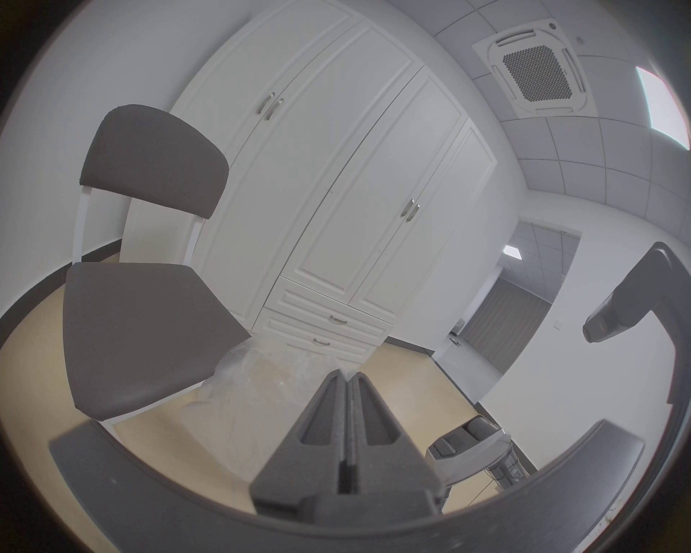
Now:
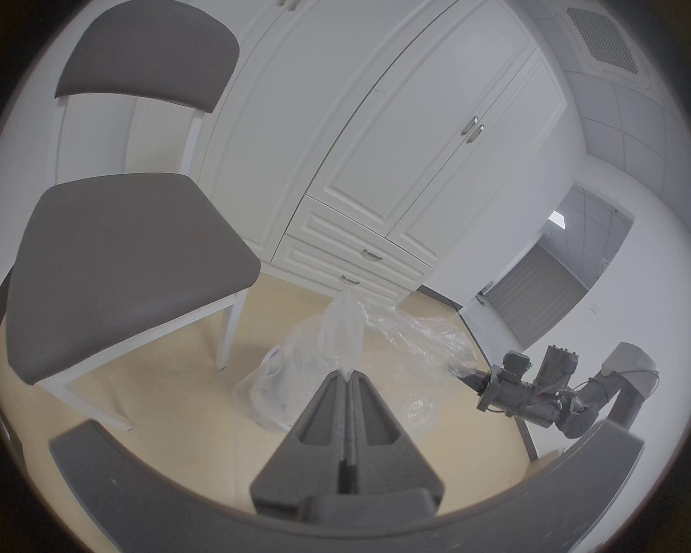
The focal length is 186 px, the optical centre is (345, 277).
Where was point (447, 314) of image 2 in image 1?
[420, 361]
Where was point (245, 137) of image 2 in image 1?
[231, 229]
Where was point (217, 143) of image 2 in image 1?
[208, 232]
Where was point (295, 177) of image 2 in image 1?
[271, 262]
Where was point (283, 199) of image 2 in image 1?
[261, 279]
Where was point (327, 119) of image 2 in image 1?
[295, 217]
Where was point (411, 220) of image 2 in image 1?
[367, 288]
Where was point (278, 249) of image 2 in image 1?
[257, 319]
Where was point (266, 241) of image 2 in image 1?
[247, 313]
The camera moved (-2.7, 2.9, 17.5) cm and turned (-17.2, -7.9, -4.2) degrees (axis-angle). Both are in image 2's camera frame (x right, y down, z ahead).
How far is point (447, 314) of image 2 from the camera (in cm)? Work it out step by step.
In image 1: (420, 361)
Lens distortion: too large to triangulate
Depth by eye ≈ 196.9 cm
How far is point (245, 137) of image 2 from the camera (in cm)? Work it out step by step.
In image 1: (231, 229)
Lens distortion: too large to triangulate
Depth by eye ≈ 48.4 cm
